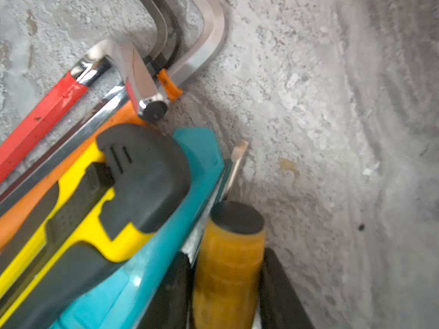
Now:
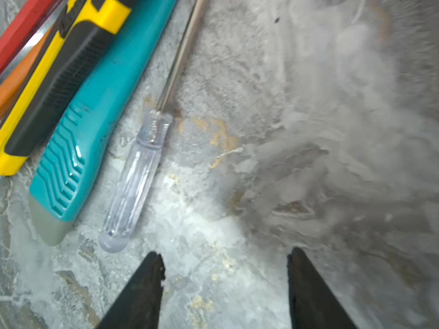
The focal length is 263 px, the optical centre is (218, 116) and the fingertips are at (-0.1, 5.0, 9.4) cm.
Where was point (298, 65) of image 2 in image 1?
[392, 295]
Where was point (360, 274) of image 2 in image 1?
out of view
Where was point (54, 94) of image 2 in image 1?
[35, 327]
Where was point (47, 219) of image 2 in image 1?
out of view
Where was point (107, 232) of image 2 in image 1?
out of view
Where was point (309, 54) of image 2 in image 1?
[409, 283]
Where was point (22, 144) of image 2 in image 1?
out of view
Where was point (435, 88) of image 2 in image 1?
out of view
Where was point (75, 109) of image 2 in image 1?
[67, 327]
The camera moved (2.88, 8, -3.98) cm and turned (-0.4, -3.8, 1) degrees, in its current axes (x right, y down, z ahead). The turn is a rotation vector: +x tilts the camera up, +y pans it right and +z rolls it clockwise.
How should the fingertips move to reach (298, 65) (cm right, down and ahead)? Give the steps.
In image 1: (392, 295)
Lens distortion: small
With the camera's turn undone = (392, 295) rotated by (0.4, 3.8, -1) degrees = (421, 298)
Parallax in y = 298 - 65 = 233 px
Pixels from centre = 298 - 116 = 182 px
Depth = (focal length · move down - pixels from centre · move ahead) / parallax = (263 · 8 - 182 · (-3.98)) / 233 = (2104 - (-724.36)) / 233 = 2828.36 / 233 = 12.1 cm
Right of the camera = (x - centre x) · depth / focal length = (298 - 218) · 12.1 / 263 = 3.7 cm
Down from the camera = (y - centre y) · depth / focal length = (65 - 116) · 12.1 / 263 = -2.3 cm
Offset = (right, down, depth) - fingertips = (3.7, -2.3, 12.1) - (-0.1, 5.0, 9.4) = (3.8, -7.3, 2.7) cm
Would closing now pinch that exact spot? no
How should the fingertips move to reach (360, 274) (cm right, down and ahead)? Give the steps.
In image 1: out of view, so can't triangulate
Depth ≈ 11.8 cm
Right of the camera ≈ 6.4 cm
Down from the camera ≈ 6.7 cm
Offset = (right, down, depth) - fingertips = (6.4, 6.7, 11.8) - (-0.1, 5.0, 9.4) = (6.5, 1.7, 2.4) cm
Would closing now pinch that exact spot? no
